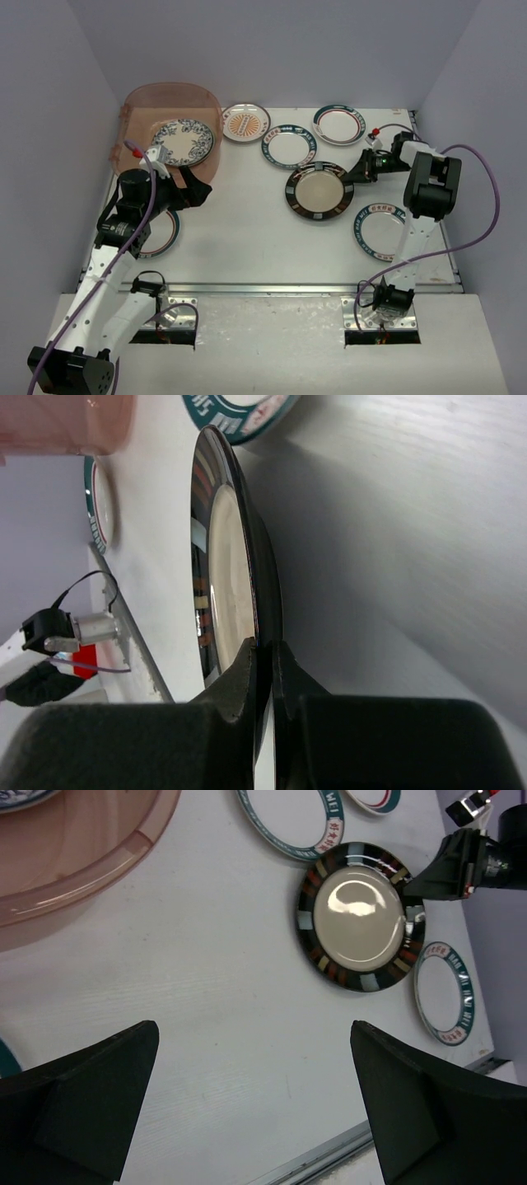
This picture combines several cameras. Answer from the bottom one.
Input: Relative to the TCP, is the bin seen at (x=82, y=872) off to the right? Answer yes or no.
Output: no
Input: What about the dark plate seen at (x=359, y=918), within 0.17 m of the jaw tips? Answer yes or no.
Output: no
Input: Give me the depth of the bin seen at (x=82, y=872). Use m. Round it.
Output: 0.17
